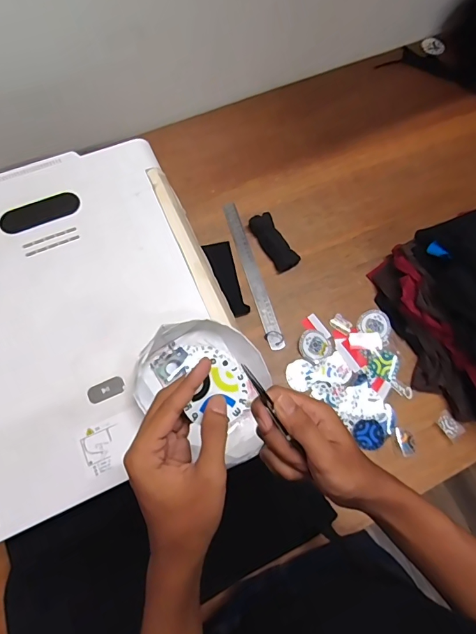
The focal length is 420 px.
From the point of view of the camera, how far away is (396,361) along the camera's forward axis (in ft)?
2.533

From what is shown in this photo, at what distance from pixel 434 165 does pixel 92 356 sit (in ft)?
2.697

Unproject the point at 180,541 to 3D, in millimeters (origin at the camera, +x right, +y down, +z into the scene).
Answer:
(-42, 165, 304)

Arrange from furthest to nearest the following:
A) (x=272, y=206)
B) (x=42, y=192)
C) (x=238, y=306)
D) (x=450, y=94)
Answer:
(x=450, y=94)
(x=272, y=206)
(x=238, y=306)
(x=42, y=192)

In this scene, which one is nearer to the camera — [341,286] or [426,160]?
[341,286]

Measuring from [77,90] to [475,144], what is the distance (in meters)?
0.971

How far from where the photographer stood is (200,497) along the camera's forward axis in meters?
0.308

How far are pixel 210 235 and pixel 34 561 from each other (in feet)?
2.006

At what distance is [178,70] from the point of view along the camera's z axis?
96.1 cm

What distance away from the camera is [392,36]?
3.128ft

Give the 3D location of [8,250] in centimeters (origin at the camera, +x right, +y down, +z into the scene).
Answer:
(-34.6, -10.0, 62.7)

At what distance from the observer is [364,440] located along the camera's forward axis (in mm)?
728

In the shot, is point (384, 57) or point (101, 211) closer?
point (101, 211)

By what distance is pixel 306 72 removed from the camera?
3.240 ft

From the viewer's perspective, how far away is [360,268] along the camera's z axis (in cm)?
83.6

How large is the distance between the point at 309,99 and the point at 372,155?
21.4 centimetres

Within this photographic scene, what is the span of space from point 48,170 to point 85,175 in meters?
0.065

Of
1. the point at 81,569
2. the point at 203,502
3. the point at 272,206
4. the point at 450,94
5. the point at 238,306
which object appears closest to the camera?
the point at 203,502

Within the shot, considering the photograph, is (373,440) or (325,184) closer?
(373,440)

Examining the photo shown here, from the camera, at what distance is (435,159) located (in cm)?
92.2

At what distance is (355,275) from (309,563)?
0.515 metres

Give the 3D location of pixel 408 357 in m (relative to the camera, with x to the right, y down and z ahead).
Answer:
(0.323, 0.077, 0.787)

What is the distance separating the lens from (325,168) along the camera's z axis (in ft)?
2.955
